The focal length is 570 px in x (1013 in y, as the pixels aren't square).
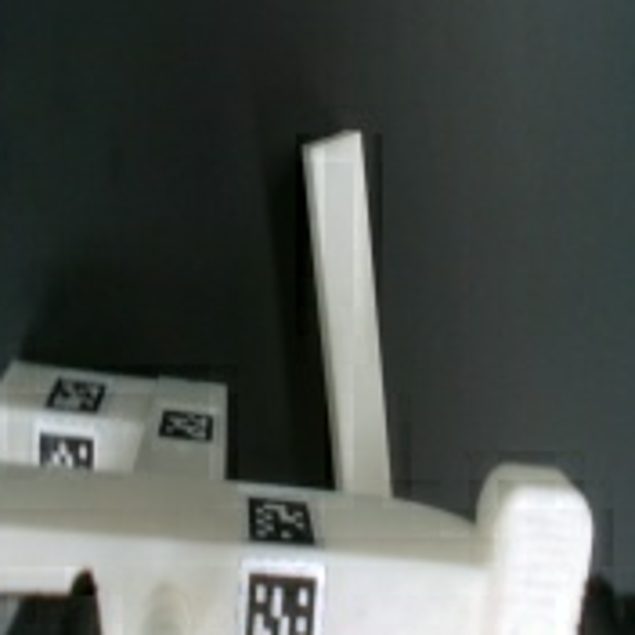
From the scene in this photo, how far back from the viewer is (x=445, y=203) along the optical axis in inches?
10.39

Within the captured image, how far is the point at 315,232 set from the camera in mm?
236

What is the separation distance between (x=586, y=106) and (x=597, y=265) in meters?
0.043

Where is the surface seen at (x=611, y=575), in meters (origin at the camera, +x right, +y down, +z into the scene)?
(0.151, 0.075, 0.299)

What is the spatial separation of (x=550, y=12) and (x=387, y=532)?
0.164m

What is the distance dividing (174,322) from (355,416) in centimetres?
8.3

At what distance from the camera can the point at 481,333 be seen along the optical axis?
10.76 inches

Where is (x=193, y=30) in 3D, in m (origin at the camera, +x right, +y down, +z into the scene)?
(-0.052, -0.068, 0.240)

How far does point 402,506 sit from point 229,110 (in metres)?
0.120

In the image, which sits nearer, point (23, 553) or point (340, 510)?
point (23, 553)

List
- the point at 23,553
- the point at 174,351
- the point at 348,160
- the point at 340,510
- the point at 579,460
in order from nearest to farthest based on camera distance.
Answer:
the point at 23,553
the point at 340,510
the point at 348,160
the point at 174,351
the point at 579,460

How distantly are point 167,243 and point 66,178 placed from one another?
4.4 cm

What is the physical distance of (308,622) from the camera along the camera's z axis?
0.552 feet

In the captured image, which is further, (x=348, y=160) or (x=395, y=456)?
(x=395, y=456)

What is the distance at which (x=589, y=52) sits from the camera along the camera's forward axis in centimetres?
26.7

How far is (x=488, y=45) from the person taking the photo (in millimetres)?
260

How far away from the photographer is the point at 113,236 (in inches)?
9.55

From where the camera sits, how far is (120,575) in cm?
15.7

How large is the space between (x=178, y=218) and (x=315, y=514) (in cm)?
10.5

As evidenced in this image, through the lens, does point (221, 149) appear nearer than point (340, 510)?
No

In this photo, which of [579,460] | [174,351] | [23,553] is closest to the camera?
[23,553]

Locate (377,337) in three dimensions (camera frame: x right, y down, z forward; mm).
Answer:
(24, 5, 234)

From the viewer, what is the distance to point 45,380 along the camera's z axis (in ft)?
0.764
